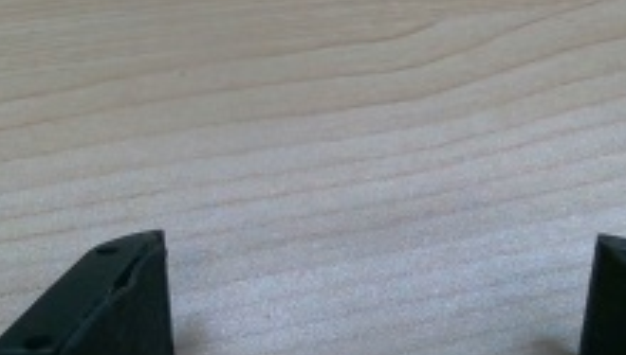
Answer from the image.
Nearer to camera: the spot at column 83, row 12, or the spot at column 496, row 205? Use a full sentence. In the comparison between the spot at column 83, row 12 and the spot at column 496, row 205, the closer to the camera is the spot at column 496, row 205.
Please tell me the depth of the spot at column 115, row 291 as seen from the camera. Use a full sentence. The depth of the spot at column 115, row 291 is 2.9 inches.
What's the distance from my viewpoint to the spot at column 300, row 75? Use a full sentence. Measured from the camera, the spot at column 300, row 75 is 5.5 inches away.
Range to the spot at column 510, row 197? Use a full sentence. The spot at column 510, row 197 has a depth from the camera of 4.8 inches.
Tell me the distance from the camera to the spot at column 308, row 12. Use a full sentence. Judging by eye, the spot at column 308, row 12 is 6.0 inches from the camera.
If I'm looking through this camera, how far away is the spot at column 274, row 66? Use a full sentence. Looking through the camera, the spot at column 274, row 66 is about 5.6 inches away.
